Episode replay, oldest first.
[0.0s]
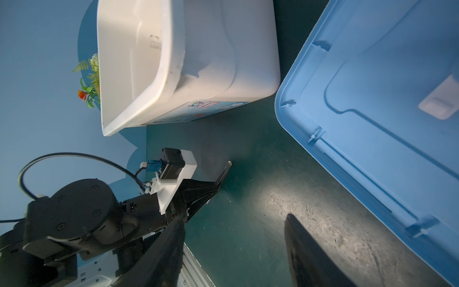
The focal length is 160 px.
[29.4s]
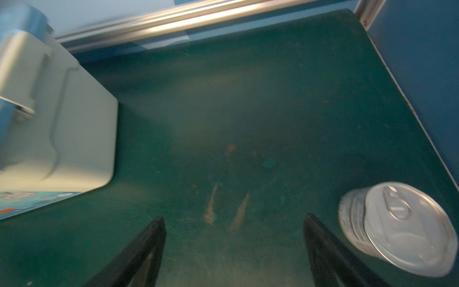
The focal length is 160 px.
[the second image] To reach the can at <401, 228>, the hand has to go right.
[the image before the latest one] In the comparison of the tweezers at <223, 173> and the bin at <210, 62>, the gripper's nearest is the bin.
